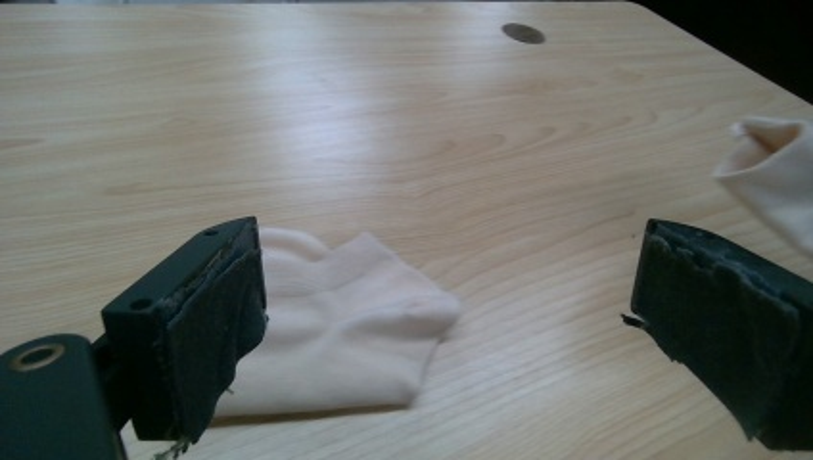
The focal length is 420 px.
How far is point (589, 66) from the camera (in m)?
0.43
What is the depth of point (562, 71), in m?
0.41
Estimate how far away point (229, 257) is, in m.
0.08
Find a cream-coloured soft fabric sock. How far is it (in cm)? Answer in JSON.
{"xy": [363, 315], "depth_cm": 18.0}
